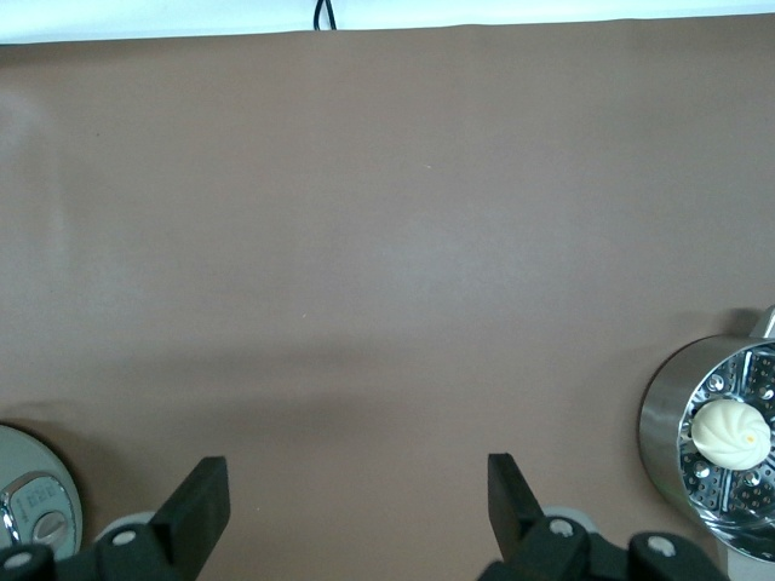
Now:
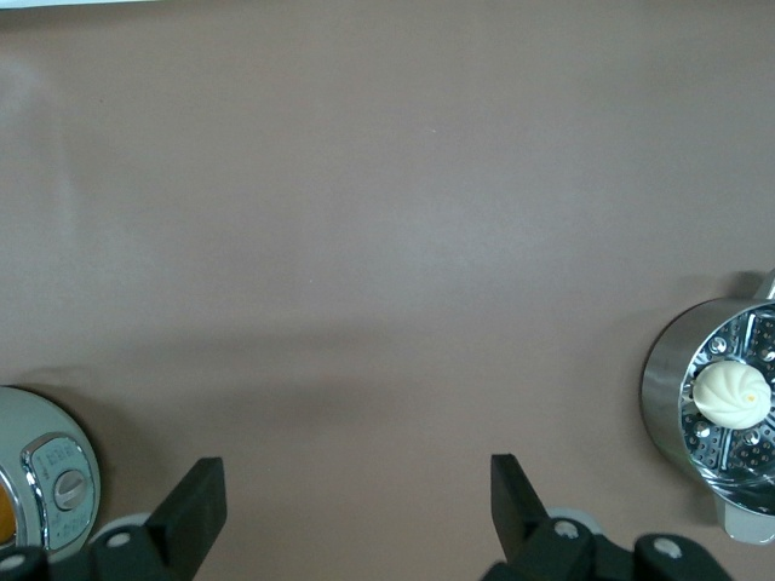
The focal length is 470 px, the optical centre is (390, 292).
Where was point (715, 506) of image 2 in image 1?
[716, 550]
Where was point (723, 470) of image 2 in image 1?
[724, 511]
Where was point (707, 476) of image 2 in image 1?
[708, 518]
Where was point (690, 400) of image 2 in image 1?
[689, 438]
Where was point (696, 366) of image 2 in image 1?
[694, 404]
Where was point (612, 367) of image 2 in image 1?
[608, 404]
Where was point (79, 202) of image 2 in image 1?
[71, 234]
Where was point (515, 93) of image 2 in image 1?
[509, 131]
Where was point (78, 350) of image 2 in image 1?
[65, 384]
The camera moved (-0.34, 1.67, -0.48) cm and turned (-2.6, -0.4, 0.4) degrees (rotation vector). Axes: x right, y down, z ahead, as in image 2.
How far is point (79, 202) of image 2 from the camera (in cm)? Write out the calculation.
Same point in image 1: (71, 234)
Lens distortion: small
With the camera's turn undone = (71, 234) rotated by (2.6, 0.4, -0.4) degrees = (73, 215)
Disparity in y = 215 − 202 = 13 px
Pixels from centre = 215 − 292 = -77 px
Depth = (focal length × move down − pixels from centre × move ahead) / disparity = (470 × 1.67 − (-77) × (-0.48)) / 13 = (784.9 − 36.96) / 13 = 747.94 / 13 = 57.5 cm
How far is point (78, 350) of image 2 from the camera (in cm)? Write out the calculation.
Same point in image 1: (65, 384)
Lens distortion: small
With the camera's turn undone = (65, 384) rotated by (2.6, 0.4, -0.4) degrees = (73, 364)
Disparity in y = 364 − 350 = 14 px
Pixels from centre = 364 − 292 = 72 px
Depth = (focal length × move down − pixels from centre × move ahead) / disparity = (470 × 1.67 − 72 × (-0.48)) / 14 = (784.9 − (-34.56)) / 14 = 819.46 / 14 = 58.5 cm
